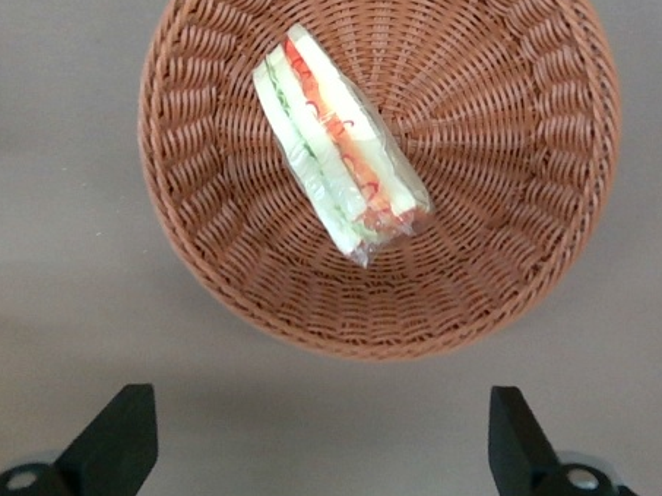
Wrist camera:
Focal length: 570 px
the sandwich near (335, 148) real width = 55 mm.
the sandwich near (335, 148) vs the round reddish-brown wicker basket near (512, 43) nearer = The sandwich.
